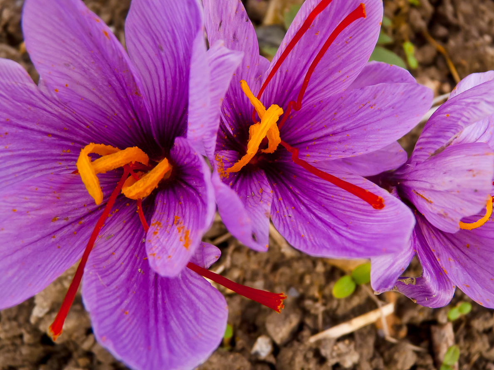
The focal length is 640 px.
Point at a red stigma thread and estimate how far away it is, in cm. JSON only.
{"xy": [84, 258], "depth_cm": 9.5}
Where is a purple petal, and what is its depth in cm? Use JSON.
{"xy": [164, 40], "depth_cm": 9.8}
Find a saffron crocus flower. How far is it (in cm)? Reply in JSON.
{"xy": [311, 122], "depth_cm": 11.1}
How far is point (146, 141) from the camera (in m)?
0.110
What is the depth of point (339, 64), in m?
0.109
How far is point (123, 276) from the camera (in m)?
0.097
